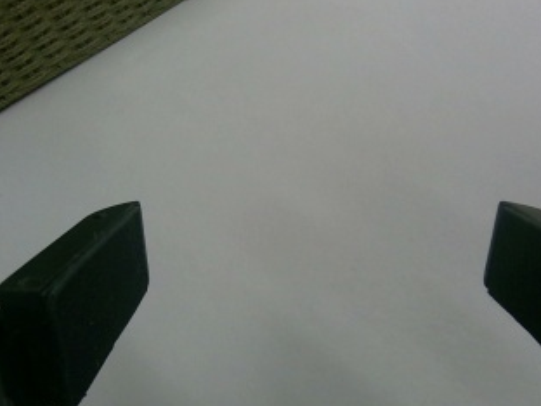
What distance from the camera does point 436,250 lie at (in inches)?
8.40

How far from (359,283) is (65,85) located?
0.327m

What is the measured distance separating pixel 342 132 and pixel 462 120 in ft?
0.274

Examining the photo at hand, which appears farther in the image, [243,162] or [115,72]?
[115,72]

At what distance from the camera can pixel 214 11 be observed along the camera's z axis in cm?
38.9

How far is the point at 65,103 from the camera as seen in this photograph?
34.6 centimetres

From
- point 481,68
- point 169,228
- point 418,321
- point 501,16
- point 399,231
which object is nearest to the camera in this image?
point 418,321

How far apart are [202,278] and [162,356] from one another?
0.157 ft

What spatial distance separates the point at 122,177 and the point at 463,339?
24.8 cm

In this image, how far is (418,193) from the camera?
23.5 centimetres

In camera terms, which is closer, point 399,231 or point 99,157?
point 399,231

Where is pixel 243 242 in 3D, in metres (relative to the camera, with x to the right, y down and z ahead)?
(-0.017, 0.025, 0.239)

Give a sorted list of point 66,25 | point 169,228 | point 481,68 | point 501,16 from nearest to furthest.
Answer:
point 169,228, point 481,68, point 501,16, point 66,25

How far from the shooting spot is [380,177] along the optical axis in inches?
9.70

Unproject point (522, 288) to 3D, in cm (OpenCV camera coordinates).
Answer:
(5.6, 1.9, 8.2)

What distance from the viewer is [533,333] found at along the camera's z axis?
80 millimetres

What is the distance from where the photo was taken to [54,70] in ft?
1.182

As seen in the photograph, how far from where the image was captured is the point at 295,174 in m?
0.260

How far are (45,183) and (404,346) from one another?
28.0 centimetres

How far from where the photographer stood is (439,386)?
0.177m

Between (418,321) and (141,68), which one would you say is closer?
(418,321)

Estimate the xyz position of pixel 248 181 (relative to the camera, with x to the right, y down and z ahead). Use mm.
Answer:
(-15, -15, 264)

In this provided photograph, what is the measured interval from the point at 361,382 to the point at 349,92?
20.6cm
